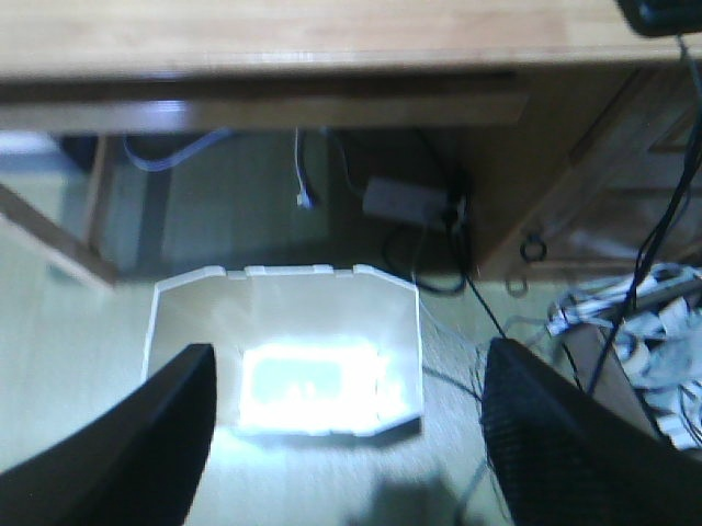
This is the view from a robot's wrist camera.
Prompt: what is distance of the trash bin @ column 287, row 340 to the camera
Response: 94.2 cm

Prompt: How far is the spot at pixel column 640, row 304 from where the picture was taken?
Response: 105.4 cm

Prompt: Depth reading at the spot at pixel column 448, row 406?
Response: 105.6 cm

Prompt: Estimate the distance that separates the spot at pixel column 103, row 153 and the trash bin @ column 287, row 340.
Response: 56.7 cm

